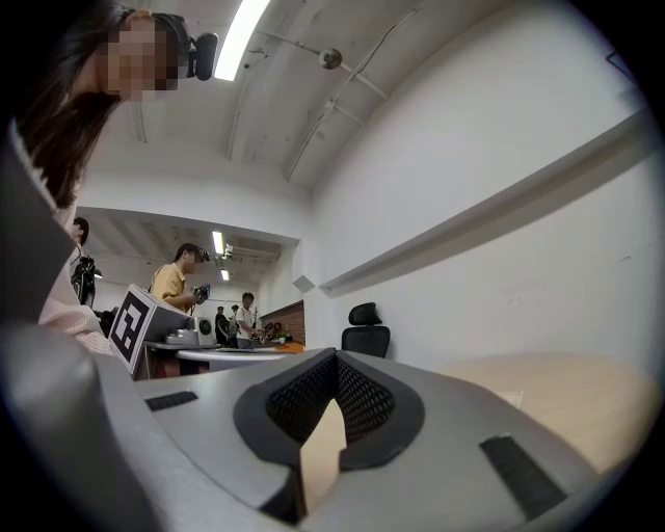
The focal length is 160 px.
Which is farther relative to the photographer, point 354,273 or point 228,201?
point 228,201

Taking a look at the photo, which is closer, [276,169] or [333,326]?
[333,326]

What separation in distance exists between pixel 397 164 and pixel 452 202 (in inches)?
22.99

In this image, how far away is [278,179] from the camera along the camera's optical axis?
2.231 m

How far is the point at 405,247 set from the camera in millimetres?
1023

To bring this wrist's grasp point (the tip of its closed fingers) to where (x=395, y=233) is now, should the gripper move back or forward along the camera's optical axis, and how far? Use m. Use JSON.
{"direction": "forward", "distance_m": 0.908}

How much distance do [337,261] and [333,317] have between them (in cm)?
69.6

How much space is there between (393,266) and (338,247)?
24.70 inches

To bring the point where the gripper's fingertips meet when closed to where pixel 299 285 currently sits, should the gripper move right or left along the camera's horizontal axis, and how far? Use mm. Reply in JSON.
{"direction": "left", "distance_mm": 431}

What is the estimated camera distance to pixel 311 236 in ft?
7.055

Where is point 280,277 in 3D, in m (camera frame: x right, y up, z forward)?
(-1.289, -0.279, 3.763)

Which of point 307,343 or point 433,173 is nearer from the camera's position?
point 433,173

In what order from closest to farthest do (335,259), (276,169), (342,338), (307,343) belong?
(342,338) < (335,259) < (307,343) < (276,169)

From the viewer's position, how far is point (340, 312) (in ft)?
5.607

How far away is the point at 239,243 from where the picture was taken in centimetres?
373.5

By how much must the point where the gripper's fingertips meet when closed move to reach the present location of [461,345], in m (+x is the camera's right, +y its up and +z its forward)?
(0.736, -0.390, 0.570)

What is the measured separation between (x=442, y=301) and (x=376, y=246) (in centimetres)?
59.2

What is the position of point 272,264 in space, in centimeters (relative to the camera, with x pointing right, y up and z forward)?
(-182.8, 7.0, 465.2)

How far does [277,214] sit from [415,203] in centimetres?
173.1

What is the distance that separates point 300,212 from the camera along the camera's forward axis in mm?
2250

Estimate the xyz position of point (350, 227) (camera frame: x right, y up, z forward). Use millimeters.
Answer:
(178, 381, 1470)

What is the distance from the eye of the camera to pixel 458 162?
25.38 inches

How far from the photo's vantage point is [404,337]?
1.009 meters

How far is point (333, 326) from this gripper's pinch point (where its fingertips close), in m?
1.811

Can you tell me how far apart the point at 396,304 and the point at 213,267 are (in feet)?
22.172

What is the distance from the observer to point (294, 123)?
5.260ft

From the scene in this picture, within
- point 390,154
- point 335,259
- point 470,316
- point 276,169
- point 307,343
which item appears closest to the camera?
point 470,316
